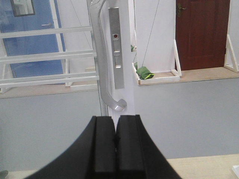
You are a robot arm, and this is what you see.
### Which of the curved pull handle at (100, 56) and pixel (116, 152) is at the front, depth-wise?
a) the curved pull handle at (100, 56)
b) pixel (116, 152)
b

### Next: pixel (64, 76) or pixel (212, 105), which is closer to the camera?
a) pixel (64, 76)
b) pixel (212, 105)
a

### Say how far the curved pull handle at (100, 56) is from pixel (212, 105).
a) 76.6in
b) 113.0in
a

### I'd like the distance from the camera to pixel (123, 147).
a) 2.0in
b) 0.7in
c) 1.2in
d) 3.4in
d

